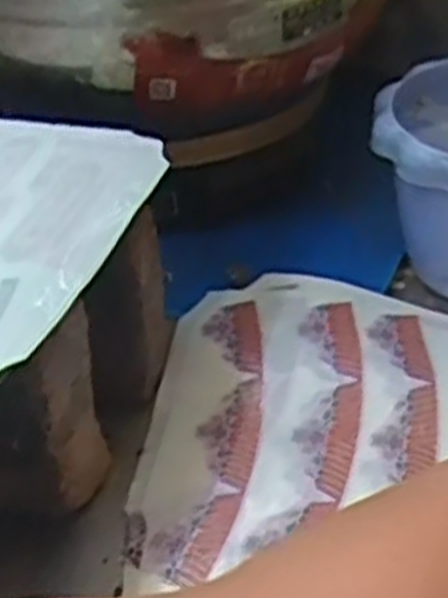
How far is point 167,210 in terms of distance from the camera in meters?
0.673

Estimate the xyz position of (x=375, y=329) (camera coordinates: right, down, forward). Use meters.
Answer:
(0.091, 0.018, 0.595)

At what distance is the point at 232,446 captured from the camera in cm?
53.9

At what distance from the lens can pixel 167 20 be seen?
0.611 meters

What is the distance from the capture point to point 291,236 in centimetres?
69.3

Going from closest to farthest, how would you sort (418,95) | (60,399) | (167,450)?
(60,399), (167,450), (418,95)

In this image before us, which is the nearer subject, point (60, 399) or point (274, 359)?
point (60, 399)

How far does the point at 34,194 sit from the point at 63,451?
0.127 metres

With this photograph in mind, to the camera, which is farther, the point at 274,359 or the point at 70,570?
the point at 274,359

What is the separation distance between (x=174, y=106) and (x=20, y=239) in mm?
157

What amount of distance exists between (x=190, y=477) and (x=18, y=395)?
4.58 inches

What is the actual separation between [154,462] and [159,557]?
0.066 m

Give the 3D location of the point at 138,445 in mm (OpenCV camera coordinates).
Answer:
(-47, 80, 546)

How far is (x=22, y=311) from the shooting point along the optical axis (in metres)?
0.432

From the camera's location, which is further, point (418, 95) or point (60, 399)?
point (418, 95)

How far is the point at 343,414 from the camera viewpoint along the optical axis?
0.550 m

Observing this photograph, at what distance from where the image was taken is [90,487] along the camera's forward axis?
493 mm

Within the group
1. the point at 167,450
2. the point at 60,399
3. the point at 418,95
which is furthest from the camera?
the point at 418,95

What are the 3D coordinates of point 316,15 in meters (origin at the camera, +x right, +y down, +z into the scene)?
(0.053, -0.161, 0.582)

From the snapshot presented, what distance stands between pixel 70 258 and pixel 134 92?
0.512ft

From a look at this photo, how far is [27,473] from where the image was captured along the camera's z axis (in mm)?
481

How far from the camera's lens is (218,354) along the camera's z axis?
0.592 metres

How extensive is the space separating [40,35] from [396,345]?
0.266 m
